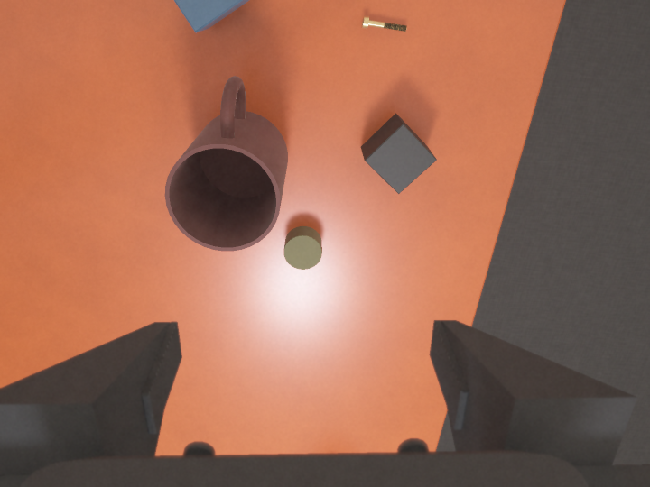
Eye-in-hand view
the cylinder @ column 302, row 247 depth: 18.8 inches
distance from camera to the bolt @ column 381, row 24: 16.0 inches
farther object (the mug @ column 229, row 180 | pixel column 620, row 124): pixel column 620, row 124
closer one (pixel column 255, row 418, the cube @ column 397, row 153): the cube @ column 397, row 153
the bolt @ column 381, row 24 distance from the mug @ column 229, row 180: 7.3 inches
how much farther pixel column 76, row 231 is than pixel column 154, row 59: 2.7 inches
